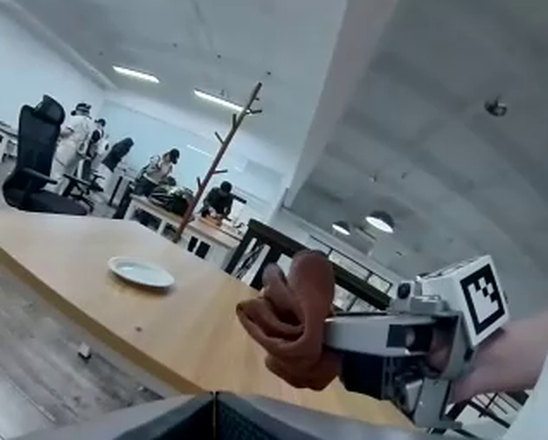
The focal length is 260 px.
Question: From the camera's point of view, is point (9, 345) or point (6, 380) farther away?
Answer: point (9, 345)

Question: What distance separates point (247, 375) from the camera in inches?
Answer: 14.9

Question: Between point (230, 383) and the plate at (140, 275), which is further from where the shot was taken?
Answer: plate at (140, 275)

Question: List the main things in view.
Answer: Table, plate, brown cloth, gripper, office chair, coat stand, people, ceiling lights

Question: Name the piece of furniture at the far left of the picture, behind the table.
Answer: A black office chair

Question: Which is nearest the camera out of point (404, 194) and point (109, 314)?
Answer: point (109, 314)

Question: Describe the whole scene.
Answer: A tilted view shows a large room with a light wooden table in the foreground, holding a small white plate. On the right, a hand-held gripper with a black-and-white square marker grips a bundle of brown cloth. In the background, several people stand around other tables near a wooden coat stand, under bright ceiling lights.

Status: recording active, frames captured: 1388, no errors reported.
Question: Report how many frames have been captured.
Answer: 1388 frames have been captured.

